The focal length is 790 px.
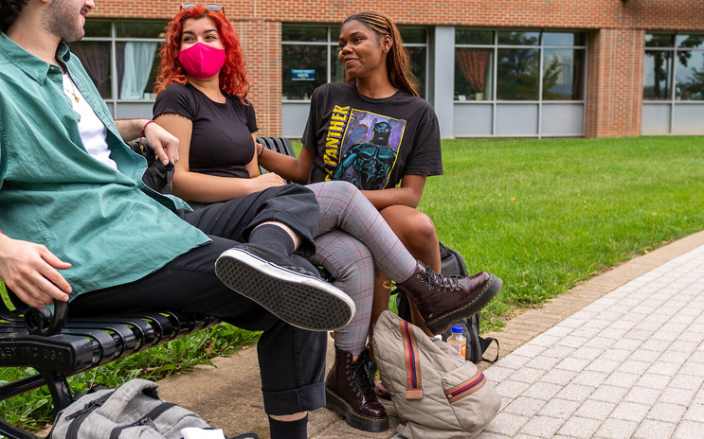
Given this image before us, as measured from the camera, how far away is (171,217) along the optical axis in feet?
8.59

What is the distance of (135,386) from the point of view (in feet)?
6.96

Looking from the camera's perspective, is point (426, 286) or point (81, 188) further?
point (426, 286)

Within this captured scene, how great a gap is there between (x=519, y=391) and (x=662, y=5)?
19.5 metres

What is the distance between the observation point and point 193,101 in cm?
353

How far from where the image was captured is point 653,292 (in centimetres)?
548

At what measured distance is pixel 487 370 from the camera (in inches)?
153

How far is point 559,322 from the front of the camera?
4770 mm

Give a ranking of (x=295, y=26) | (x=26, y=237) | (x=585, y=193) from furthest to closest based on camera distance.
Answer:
1. (x=295, y=26)
2. (x=585, y=193)
3. (x=26, y=237)

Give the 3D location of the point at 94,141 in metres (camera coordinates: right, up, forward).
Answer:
(-0.90, 0.27, 2.75)

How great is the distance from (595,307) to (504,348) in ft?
3.78

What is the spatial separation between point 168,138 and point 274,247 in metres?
0.87

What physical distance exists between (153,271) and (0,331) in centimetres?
47

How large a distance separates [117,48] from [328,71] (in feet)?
16.9

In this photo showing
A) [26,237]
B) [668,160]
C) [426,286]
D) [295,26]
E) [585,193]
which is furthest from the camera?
[295,26]

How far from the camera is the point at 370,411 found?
318 centimetres

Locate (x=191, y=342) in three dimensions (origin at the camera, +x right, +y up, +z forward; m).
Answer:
(-0.80, -0.62, 3.98)

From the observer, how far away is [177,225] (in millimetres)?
2575

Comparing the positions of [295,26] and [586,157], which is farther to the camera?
[295,26]

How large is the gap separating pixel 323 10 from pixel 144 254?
56.2ft

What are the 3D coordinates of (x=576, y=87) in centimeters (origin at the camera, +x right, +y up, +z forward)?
(615, 362, 2139)

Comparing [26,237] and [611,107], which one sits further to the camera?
[611,107]

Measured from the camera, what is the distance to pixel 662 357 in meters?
4.12
